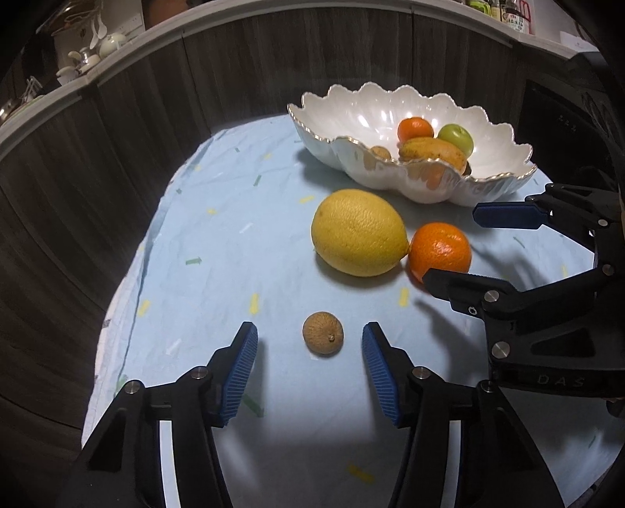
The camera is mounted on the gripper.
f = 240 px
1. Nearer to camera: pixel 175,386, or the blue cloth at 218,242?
Pixel 175,386.
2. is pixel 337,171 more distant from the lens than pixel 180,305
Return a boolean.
True
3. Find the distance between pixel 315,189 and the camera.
8.8 inches.
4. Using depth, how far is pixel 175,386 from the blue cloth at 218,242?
5.6 inches.
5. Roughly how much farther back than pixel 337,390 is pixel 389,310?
1.1 inches.
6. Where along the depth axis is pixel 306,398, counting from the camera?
4.5 inches.
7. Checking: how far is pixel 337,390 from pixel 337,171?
8.3 inches.
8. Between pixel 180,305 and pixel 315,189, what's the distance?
6.2 inches.
